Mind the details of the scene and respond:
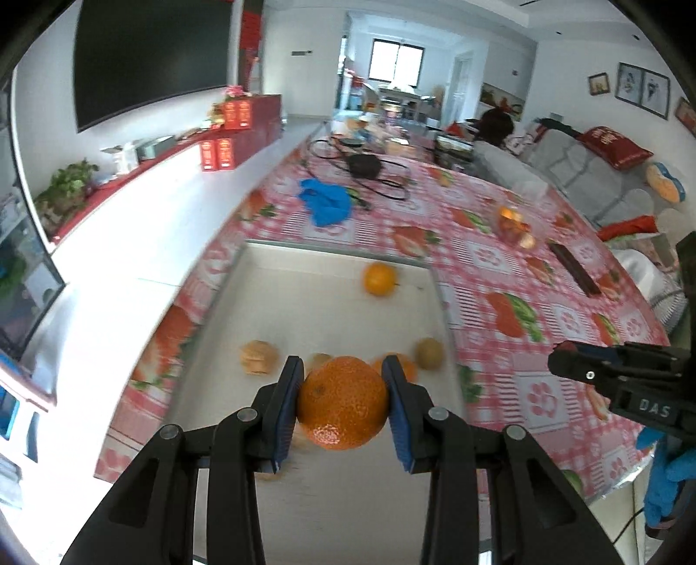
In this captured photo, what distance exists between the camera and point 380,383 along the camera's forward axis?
9.9 cm

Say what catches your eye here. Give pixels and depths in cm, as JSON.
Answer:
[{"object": "large orange", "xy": [342, 402], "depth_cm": 8.9}, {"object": "white tray", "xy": [331, 500], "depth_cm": 14.2}, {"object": "pale round fruit", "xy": [259, 357], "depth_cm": 19.1}, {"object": "smaller orange", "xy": [379, 279], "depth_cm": 26.8}, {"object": "kiwi-like brown fruit", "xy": [429, 353], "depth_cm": 21.6}]

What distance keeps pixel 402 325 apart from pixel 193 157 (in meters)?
2.23

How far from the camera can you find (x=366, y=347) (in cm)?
23.6

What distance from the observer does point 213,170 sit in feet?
6.22

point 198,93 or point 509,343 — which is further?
point 198,93

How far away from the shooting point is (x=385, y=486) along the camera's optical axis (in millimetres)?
152

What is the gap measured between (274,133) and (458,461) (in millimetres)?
3146

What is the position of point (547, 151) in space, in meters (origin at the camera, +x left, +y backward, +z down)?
(-1.928, -1.653, -1.354)

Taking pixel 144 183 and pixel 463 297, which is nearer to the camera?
pixel 463 297

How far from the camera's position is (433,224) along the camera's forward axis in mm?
420

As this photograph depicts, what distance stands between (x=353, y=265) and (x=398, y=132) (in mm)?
1068

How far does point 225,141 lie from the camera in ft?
5.69

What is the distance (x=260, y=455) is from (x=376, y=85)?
254.63 inches

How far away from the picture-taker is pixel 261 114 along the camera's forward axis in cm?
205.0

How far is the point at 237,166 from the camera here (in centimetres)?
196.3

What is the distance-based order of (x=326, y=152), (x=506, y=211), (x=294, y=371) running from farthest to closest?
1. (x=326, y=152)
2. (x=506, y=211)
3. (x=294, y=371)

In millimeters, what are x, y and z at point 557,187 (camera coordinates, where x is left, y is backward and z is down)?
(-1748, -1501, -887)
